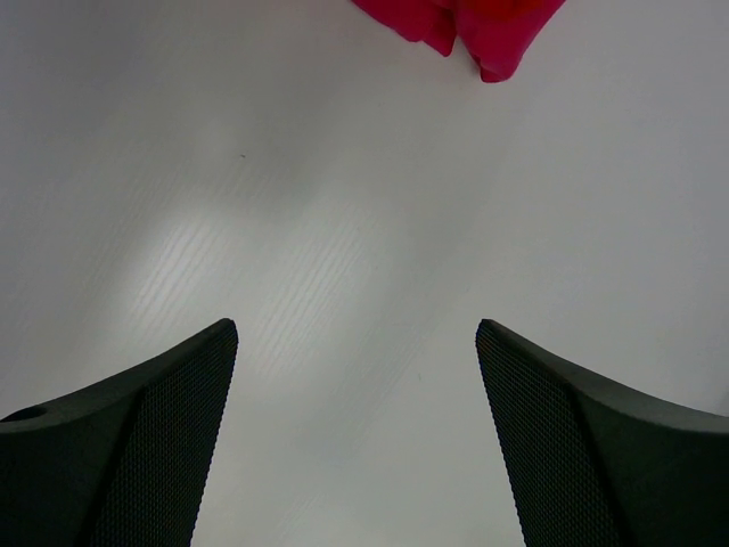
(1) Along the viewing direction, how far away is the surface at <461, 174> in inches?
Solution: 11.7
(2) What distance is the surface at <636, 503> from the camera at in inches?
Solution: 2.6
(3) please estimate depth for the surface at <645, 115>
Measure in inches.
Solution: 13.4
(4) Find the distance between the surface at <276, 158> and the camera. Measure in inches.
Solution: 9.7
